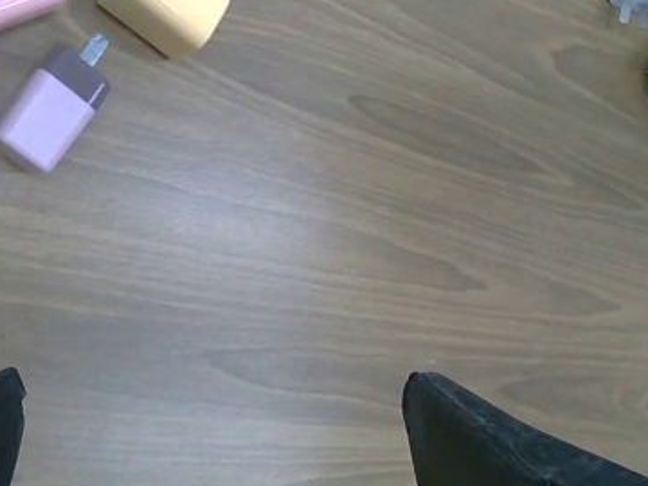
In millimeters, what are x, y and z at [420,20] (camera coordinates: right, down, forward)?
(52, -122, 411)

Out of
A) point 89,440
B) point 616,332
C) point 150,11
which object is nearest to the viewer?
point 150,11

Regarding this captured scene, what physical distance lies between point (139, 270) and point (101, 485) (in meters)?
0.11

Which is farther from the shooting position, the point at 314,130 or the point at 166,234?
the point at 314,130

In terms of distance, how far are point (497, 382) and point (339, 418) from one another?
4.91 inches

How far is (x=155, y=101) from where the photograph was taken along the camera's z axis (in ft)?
1.08

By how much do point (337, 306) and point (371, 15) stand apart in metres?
0.16

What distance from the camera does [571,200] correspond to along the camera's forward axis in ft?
1.62

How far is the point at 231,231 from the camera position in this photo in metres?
0.35

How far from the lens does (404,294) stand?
0.42 m

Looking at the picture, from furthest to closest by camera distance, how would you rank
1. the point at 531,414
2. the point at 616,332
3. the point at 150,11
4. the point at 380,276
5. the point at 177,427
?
the point at 616,332 → the point at 531,414 → the point at 380,276 → the point at 177,427 → the point at 150,11

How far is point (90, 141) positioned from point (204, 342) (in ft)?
0.37

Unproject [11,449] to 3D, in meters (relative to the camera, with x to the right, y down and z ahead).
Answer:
(-0.065, 0.042, 0.136)

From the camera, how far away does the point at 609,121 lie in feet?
1.66

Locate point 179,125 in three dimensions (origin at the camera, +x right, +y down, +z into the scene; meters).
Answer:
(-0.070, -0.056, 0.337)

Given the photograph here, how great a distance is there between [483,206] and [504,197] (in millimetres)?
19

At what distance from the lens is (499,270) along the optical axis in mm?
461

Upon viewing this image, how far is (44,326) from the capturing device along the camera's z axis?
12.06 inches

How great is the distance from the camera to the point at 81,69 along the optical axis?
10.63 inches

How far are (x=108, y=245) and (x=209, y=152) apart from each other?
68 millimetres

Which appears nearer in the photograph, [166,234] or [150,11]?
[150,11]

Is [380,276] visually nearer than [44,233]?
No

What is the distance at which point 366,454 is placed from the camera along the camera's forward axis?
41.4 centimetres
